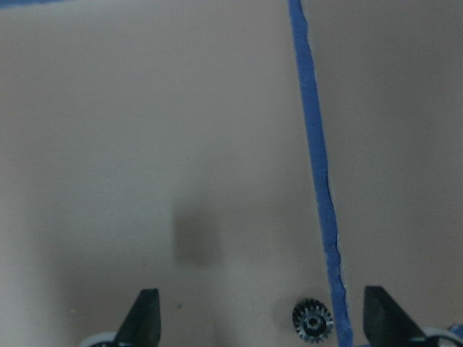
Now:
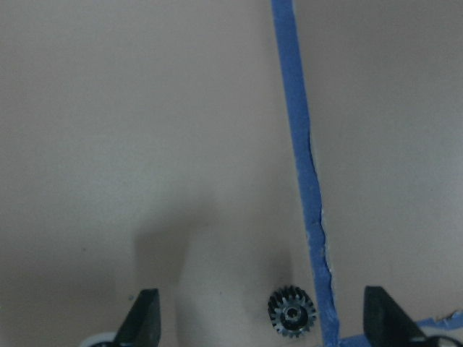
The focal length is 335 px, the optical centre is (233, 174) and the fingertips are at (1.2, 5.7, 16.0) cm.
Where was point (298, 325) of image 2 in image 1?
[318, 332]
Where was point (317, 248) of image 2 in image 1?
[333, 267]
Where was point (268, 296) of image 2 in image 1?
[292, 307]
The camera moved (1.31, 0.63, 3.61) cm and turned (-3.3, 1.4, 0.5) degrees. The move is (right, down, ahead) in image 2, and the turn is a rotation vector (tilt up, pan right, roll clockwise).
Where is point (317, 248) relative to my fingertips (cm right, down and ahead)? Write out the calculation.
Match in image 1: (333, 267)
Lens distortion: small
Without the rotation = (333, 267) rotated by (3.3, -1.4, -0.5) degrees = (324, 245)
Disparity in x = 324 − 317 = 7 px, too small to triangulate
Depth by eye ≈ 16.6 cm
Right of the camera = (x − centre x) × depth ÷ focal length = (317 − 233) × 16.6 ÷ 335 = 4.2 cm
Down from the camera = (y − centre y) × depth ÷ focal length = (248 − 174) × 16.6 ÷ 335 = 3.7 cm
Offset = (right, down, depth) − fingertips = (4.2, 3.7, 16.6) − (1.2, 5.7, 16.0) = (3.0, -2.0, 0.6) cm
Between the fingers? no
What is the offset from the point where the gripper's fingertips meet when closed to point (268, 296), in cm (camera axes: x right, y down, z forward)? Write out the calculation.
Match in image 1: (292, 307)
Lens distortion: small
Without the rotation = (292, 307) rotated by (3.3, -1.4, -0.5) degrees = (284, 284)
Disparity in x = 284 − 268 = 16 px
Pixels from centre = 284 − 233 = 51 px
Depth = (focal length × move right − pixels from centre × move ahead) ÷ disparity = (335 × 1.31 − 51 × 3.61) ÷ 16 = (438.85 − 184.11) ÷ 16 = 254.74 ÷ 16 = 15.9 cm
Right of the camera = (x − centre x) × depth ÷ focal length = (268 − 233) × 15.9 ÷ 335 = 1.7 cm
Down from the camera = (y − centre y) × depth ÷ focal length = (296 − 174) × 15.9 ÷ 335 = 5.8 cm
Offset = (right, down, depth) − fingertips = (1.7, 5.8, 15.9) − (1.2, 5.7, 16.0) = (0.5, 0.1, -0.1) cm
Between the fingers? yes
